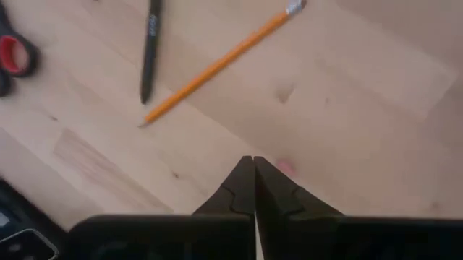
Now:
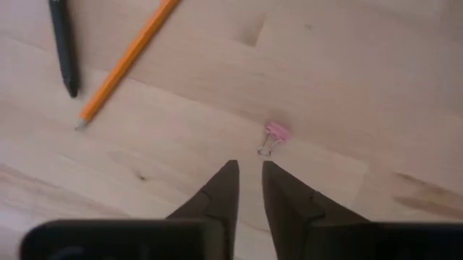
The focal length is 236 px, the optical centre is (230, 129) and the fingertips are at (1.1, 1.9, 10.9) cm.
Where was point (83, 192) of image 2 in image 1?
[130, 173]
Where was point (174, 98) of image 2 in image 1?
[215, 125]
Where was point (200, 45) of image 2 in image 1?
[244, 92]
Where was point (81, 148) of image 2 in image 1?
[138, 141]
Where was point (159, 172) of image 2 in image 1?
[188, 173]
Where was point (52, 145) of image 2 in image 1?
[117, 133]
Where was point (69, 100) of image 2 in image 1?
[139, 105]
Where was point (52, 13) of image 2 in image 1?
[146, 41]
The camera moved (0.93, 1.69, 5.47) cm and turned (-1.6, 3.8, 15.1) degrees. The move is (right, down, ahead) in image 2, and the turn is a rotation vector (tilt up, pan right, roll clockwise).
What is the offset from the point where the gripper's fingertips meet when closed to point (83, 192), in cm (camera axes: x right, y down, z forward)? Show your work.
Same point in image 1: (130, 173)
Lens distortion: small
Corrected for the turn = (130, 173) rotated by (1.6, -3.8, -15.1) degrees = (126, 195)
Parallax in x = 126 - 83 = 43 px
Pixels from centre = 126 - 230 = -104 px
Depth = (focal length · move right - pixels from centre · move ahead) / parallax = (236 · 0.93 - (-104) · 5.47) / 43 = (219.48 - (-568.88)) / 43 = 788.36 / 43 = 18.3 cm
Right of the camera ≈ -11.5 cm
Down from the camera ≈ 5.0 cm
From the fingertips = (right, down, depth) - fingertips = (-11.5, 5.0, 18.3) - (1.1, 1.9, 10.9) = (-12.6, 3.1, 7.4) cm
Between the fingers? no
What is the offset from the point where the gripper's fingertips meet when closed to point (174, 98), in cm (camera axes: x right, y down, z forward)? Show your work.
Same point in image 1: (215, 125)
Lens distortion: small
Corrected for the turn = (215, 125) rotated by (1.6, -3.8, -15.1) degrees = (198, 125)
Parallax in y = 125 - 98 = 27 px
Pixels from centre = 125 - 129 = -4 px
Depth = (focal length · move down - pixels from centre · move ahead) / parallax = (236 · 1.69 - (-4) · 5.47) / 27 = (398.84 - (-21.88)) / 27 = 420.72 / 27 = 15.6 cm
Right of the camera = (x - centre x) · depth / focal length = (174 - 230) · 15.6 / 236 = -3.7 cm
Down from the camera = (y - centre y) · depth / focal length = (98 - 129) · 15.6 / 236 = -2.0 cm
From the fingertips = (right, down, depth) - fingertips = (-3.7, -2.0, 15.6) - (1.1, 1.9, 10.9) = (-4.8, -3.9, 4.7) cm
Between the fingers? no
